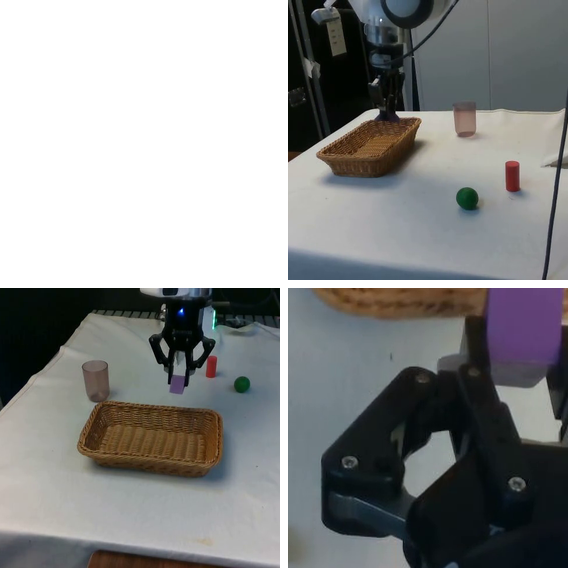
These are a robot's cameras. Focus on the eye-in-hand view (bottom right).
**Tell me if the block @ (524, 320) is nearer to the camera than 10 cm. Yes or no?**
no

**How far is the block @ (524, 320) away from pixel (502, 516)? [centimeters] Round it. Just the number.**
9

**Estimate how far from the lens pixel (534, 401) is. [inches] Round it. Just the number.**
17

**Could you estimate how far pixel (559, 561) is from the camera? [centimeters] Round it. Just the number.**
11

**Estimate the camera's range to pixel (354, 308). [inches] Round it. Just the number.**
12

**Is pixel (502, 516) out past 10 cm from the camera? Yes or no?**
yes

